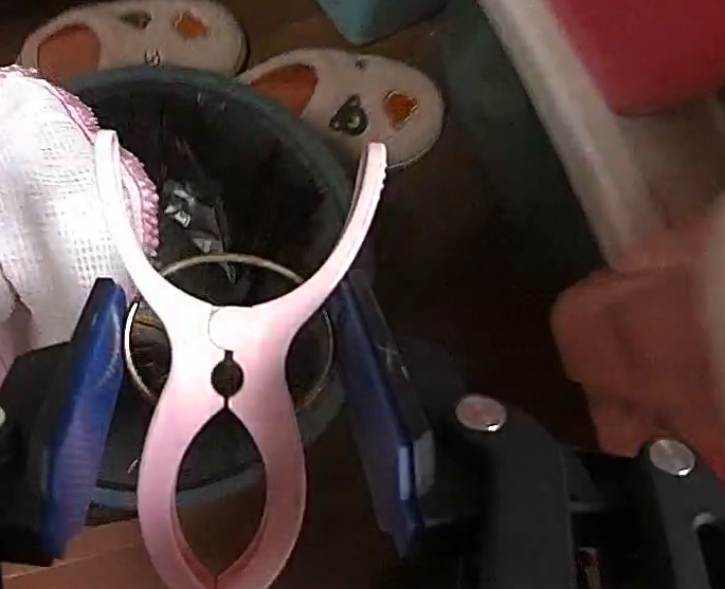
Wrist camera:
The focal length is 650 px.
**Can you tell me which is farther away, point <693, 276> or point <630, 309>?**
Point <630, 309>

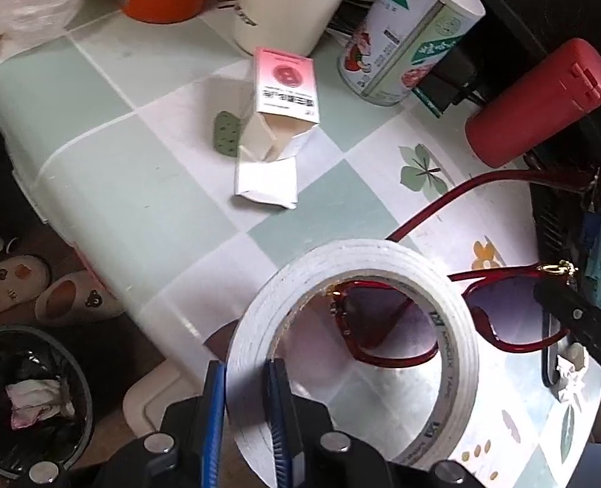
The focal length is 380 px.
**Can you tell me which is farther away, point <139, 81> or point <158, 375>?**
Point <158, 375>

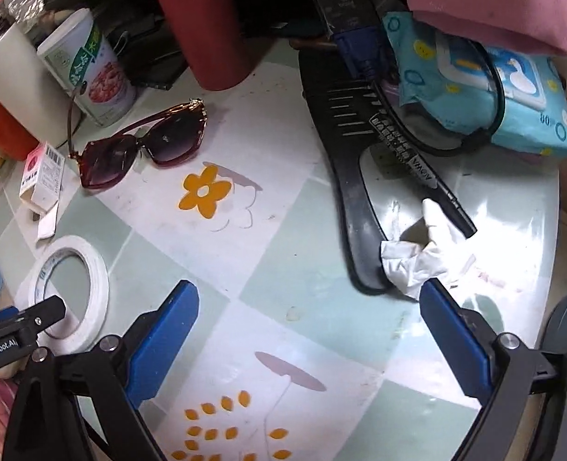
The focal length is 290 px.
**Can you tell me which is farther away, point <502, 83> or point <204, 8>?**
Point <204, 8>

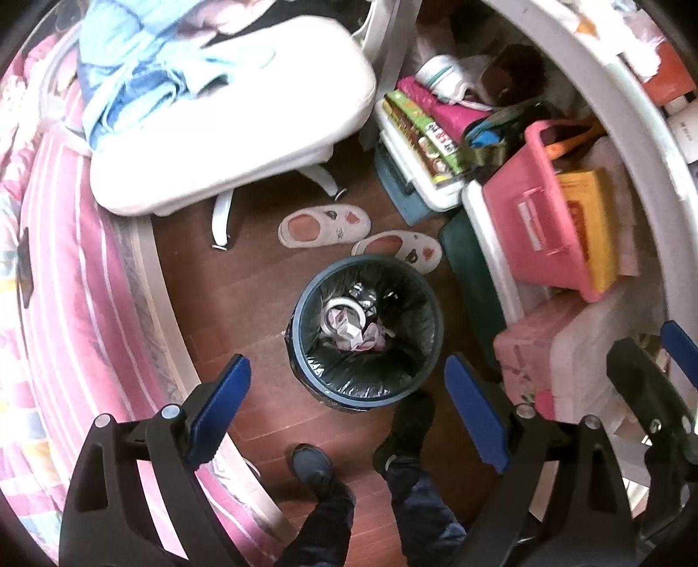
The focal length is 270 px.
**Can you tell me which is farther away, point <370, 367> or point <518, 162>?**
Point <370, 367>

